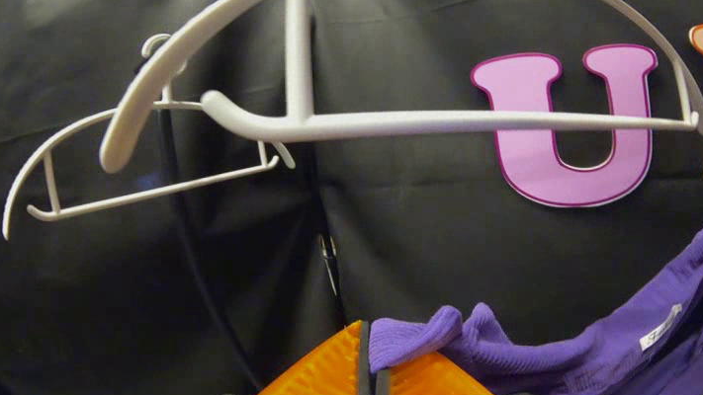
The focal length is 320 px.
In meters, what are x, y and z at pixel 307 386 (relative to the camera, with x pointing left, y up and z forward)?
(0.015, -0.068, 0.083)

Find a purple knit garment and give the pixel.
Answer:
[612,355]

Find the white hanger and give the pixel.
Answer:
(434,123)

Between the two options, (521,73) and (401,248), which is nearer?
(521,73)

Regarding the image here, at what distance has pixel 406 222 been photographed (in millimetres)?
546

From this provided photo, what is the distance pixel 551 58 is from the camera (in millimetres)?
358

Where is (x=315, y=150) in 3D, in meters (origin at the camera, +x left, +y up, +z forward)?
(0.069, 0.101, 0.594)

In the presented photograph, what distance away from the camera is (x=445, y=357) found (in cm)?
10.1

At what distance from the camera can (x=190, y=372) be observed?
0.36 meters

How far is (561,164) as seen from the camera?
0.40 m

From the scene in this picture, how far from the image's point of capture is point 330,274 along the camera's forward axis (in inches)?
24.02

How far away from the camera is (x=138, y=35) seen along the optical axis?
12.97 inches

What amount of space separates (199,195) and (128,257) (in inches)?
5.62

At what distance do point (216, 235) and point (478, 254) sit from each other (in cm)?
41.0

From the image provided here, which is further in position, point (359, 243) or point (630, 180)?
point (359, 243)

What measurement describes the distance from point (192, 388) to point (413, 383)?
460mm

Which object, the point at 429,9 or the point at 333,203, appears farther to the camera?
the point at 333,203

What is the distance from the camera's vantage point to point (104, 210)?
1.011 ft

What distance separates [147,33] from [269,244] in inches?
16.93

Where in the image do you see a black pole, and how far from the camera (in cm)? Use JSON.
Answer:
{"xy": [199, 279], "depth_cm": 28.1}
